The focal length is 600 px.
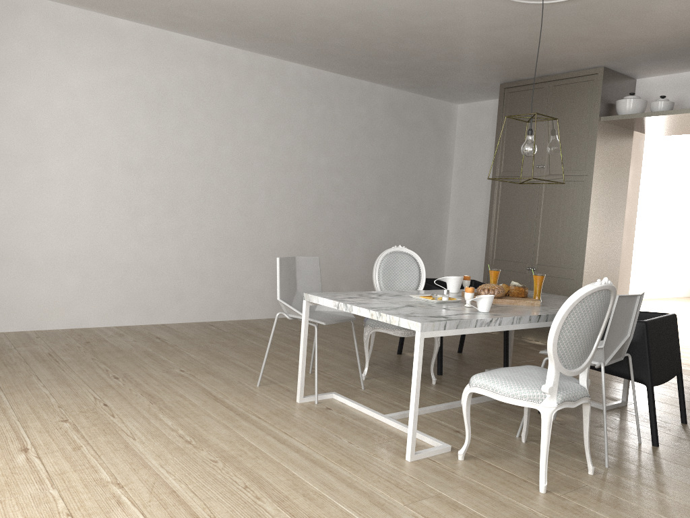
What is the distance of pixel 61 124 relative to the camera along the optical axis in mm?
4372

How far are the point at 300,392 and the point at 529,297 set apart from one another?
5.08 ft

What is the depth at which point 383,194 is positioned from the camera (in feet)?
20.7

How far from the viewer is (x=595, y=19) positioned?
386cm

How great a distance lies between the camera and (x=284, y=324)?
17.6 ft

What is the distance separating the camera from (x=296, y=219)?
224 inches

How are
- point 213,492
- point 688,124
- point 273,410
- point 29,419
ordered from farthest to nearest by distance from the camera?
point 688,124, point 273,410, point 29,419, point 213,492

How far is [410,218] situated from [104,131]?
329 centimetres

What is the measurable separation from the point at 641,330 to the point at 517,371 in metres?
0.81

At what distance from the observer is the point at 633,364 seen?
2.94 m

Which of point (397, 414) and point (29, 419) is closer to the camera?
point (29, 419)

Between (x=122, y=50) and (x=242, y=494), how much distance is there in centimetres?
372

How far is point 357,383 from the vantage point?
3.60 m

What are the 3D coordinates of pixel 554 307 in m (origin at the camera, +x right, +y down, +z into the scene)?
(1.15, 0.26, 3.27)

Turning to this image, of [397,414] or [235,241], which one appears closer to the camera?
[397,414]

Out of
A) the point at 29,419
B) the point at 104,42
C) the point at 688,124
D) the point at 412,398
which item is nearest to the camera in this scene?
the point at 412,398

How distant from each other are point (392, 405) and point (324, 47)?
3.09 m

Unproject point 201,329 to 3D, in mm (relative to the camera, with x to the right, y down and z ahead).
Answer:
(-1172, 574, 4867)

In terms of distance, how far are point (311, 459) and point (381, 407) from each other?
0.81 metres

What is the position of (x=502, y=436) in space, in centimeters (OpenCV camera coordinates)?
(75, 85, 286)

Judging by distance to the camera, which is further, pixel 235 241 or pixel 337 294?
pixel 235 241

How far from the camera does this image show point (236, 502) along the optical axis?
202 centimetres

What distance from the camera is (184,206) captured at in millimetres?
4995
